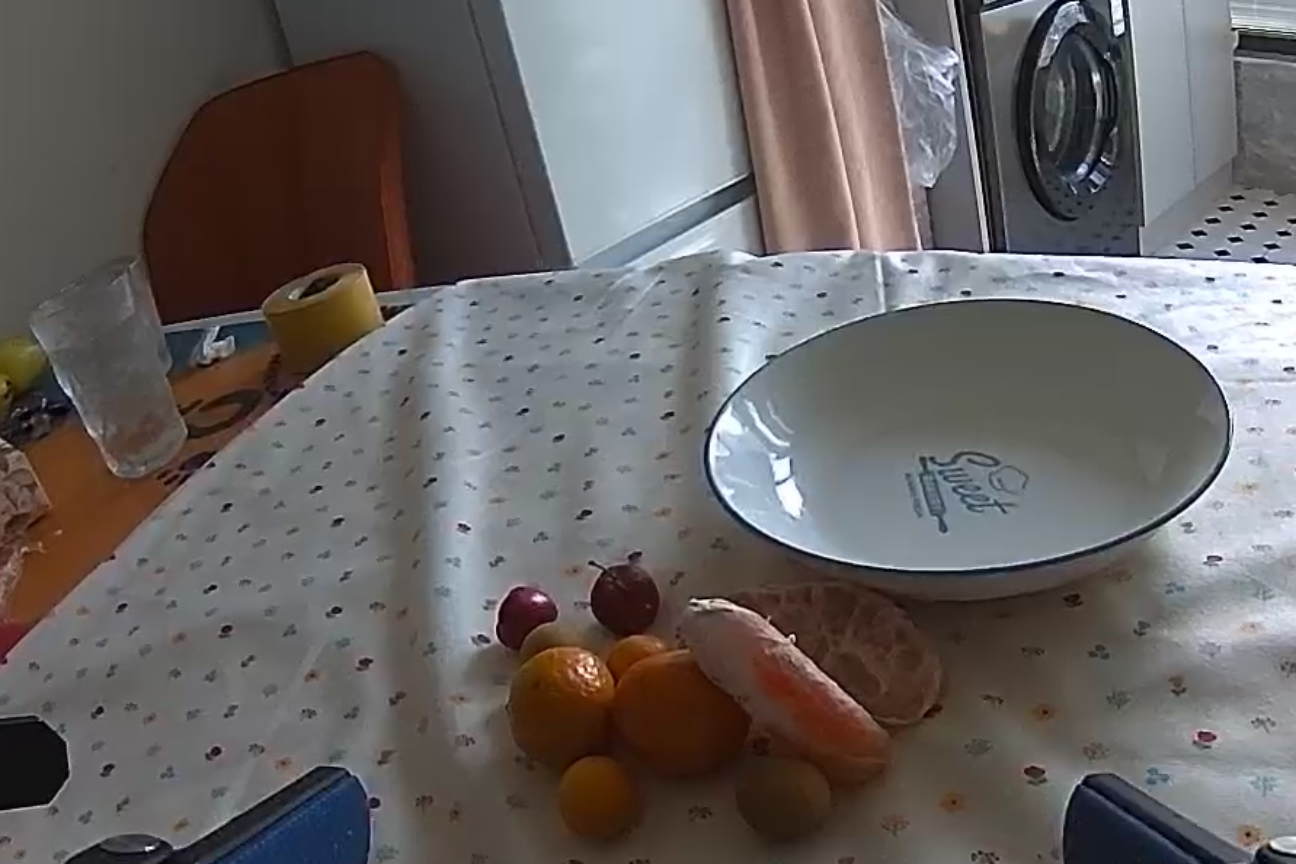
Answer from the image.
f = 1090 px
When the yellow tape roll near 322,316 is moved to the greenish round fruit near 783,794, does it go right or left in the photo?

right

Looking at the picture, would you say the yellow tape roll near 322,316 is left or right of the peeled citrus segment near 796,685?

left

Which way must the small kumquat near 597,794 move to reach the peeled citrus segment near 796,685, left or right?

right

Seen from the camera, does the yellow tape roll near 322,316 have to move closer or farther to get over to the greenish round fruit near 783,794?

closer

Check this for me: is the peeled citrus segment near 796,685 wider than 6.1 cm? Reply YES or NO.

NO

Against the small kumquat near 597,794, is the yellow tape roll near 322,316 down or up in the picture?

up

